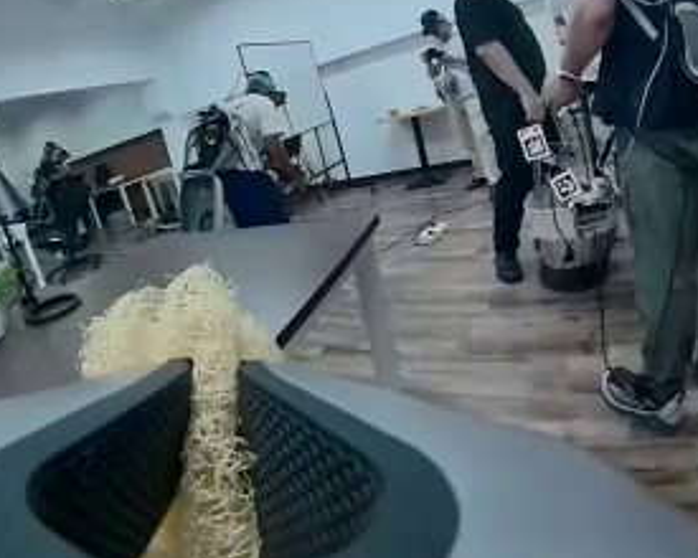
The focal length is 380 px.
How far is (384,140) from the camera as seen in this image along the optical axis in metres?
3.759

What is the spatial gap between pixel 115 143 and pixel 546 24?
5.343 m

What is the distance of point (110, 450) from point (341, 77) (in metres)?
4.015

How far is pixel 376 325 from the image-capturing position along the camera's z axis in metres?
1.015

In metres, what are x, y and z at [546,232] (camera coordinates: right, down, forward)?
(0.844, -0.167, 1.656)

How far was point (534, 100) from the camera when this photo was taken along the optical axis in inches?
57.59

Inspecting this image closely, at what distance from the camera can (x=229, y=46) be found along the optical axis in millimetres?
3694

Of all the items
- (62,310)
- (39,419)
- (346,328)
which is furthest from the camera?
(346,328)

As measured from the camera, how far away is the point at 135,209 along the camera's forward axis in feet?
15.921

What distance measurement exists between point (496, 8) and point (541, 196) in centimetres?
82.6

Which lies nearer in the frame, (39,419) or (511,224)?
(39,419)

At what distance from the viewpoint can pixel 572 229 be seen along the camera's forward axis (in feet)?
5.192

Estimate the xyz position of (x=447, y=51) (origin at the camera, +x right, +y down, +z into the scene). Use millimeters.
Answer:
(871, -1707, 2768)

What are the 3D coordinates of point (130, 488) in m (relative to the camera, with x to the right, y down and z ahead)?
(-0.046, 0.052, 0.079)

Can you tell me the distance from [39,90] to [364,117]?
3.608 metres

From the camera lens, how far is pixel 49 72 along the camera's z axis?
116.27 inches

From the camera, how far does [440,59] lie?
2815mm

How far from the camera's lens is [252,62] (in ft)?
8.795

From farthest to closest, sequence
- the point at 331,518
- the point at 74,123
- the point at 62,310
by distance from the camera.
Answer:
the point at 74,123 > the point at 62,310 > the point at 331,518

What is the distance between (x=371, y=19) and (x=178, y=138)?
2914mm

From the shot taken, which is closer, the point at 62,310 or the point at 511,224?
the point at 62,310

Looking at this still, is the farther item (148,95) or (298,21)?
(148,95)

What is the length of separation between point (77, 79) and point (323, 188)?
323.2cm
